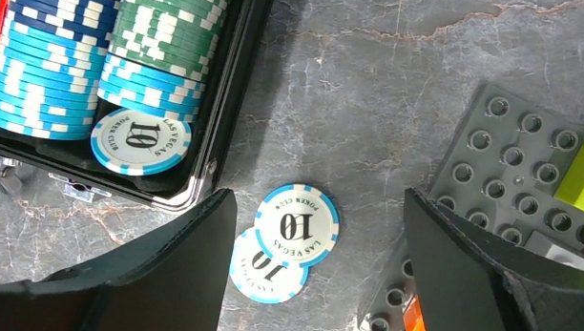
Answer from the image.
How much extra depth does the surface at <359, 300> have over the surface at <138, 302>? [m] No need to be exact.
0.13

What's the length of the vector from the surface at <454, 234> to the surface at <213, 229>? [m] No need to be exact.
0.07

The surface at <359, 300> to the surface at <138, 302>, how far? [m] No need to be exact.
0.15

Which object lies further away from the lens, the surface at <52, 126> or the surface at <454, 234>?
surface at <52, 126>

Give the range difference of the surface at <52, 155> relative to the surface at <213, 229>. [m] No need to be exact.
0.05

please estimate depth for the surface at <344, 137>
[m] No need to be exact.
0.19

